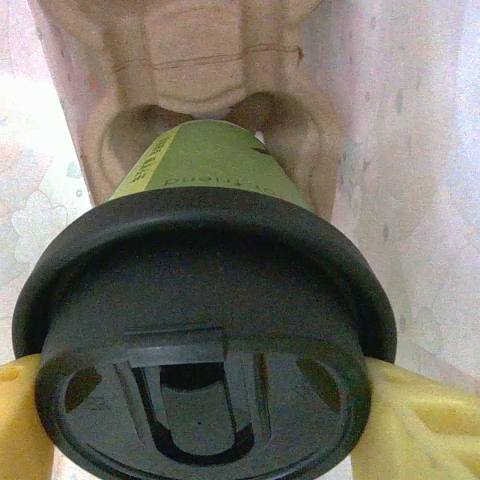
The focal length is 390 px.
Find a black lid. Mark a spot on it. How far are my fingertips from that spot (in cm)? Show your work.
Where the fingertips would meet: at (203, 380), depth ≈ 9.4 cm
Black lid: at (203, 322), depth ≈ 6.2 cm
Ahead = object depth − fingertip depth = 6.2 − 9.4 = -3.2 cm
Right of the fingertips ≈ -0.1 cm
Down from the fingertips ≈ -2.1 cm
Total distance = √(ahead² + right² + down²) = √((-3.2)² + (-0.1)² + (-2.1)²) = 3.8 cm
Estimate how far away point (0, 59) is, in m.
0.121
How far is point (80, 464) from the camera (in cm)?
8.6
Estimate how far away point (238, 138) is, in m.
0.139
